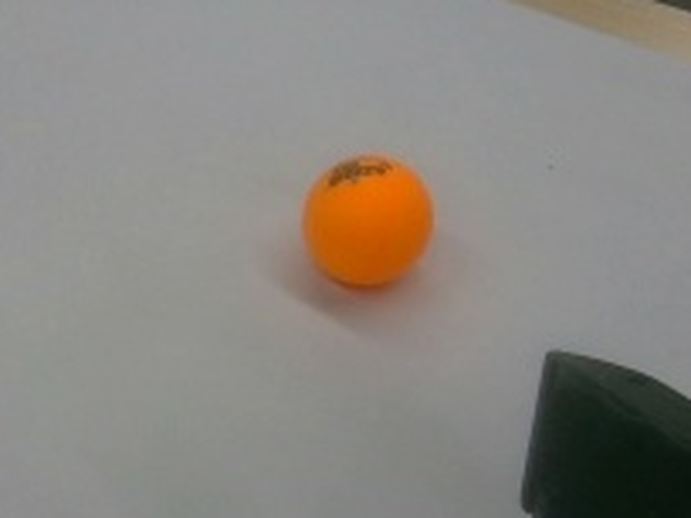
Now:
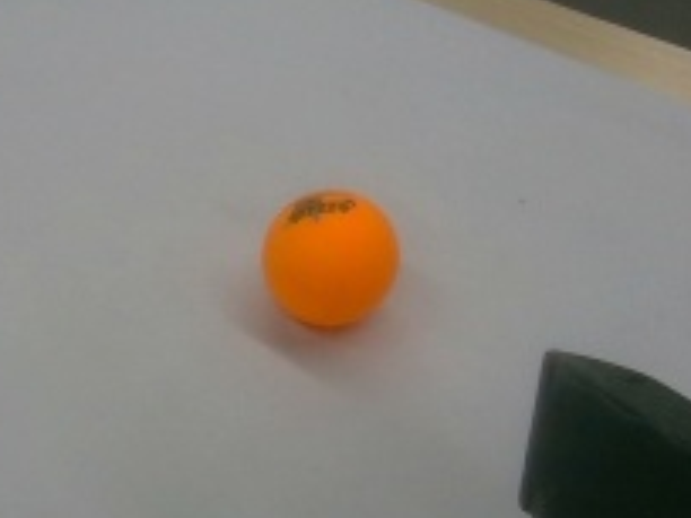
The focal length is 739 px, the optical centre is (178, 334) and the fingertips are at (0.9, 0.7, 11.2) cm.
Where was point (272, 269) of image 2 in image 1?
[312, 231]
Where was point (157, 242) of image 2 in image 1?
[199, 212]
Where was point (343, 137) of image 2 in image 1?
[377, 110]
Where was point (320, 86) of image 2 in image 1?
[353, 62]
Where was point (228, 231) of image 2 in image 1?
[267, 199]
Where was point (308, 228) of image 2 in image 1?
[346, 191]
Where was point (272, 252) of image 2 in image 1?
[312, 214]
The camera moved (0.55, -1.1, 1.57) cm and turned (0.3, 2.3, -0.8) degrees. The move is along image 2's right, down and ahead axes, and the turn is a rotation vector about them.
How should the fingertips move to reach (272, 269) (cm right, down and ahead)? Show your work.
In image 1: (312, 231)
Lens distortion: small
With the camera's turn undone = (312, 231) rotated by (-0.3, -2.3, 0.8) degrees = (283, 237)
Shift in y = 237 - 269 = -32 px
Pixels from centre = 237 - 334 = -97 px
Depth = (focal length × move down - pixels from centre × move ahead) / shift = (739 × (-1.1) - (-97) × 1.57) / (-32) = (-812.9 - (-152.29)) / (-32) = -660.61 / (-32) = 20.6 cm
Right of the camera = (x - centre x) × depth / focal length = (272 - 178) × 20.6 / 739 = 2.6 cm
Down from the camera = (y - centre y) × depth / focal length = (269 - 334) × 20.6 / 739 = -1.8 cm
Offset = (right, down, depth) - fingertips = (2.6, -1.8, 20.6) - (0.9, 0.7, 11.2) = (1.7, -2.5, 9.4) cm
Would closing now pinch that exact spot? no
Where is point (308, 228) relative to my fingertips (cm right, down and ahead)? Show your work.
In image 1: (346, 191)
Lens distortion: small
With the camera's turn undone = (346, 191) rotated by (-0.3, -2.3, 0.8) degrees = (317, 198)
Shift in y = 198 - 228 = -30 px
Pixels from centre = 198 - 334 = -136 px
Depth = (focal length × move down - pixels from centre × move ahead) / shift = (739 × (-1.1) - (-136) × 1.57) / (-30) = (-812.9 - (-213.52)) / (-30) = -599.38 / (-30) = 20.0 cm
Right of the camera = (x - centre x) × depth / focal length = (308 - 178) × 20.0 / 739 = 3.5 cm
Down from the camera = (y - centre y) × depth / focal length = (228 - 334) × 20.0 / 739 = -2.9 cm
Offset = (right, down, depth) - fingertips = (3.5, -2.9, 20.0) - (0.9, 0.7, 11.2) = (2.6, -3.6, 8.8) cm
Would closing now pinch that exact spot? no
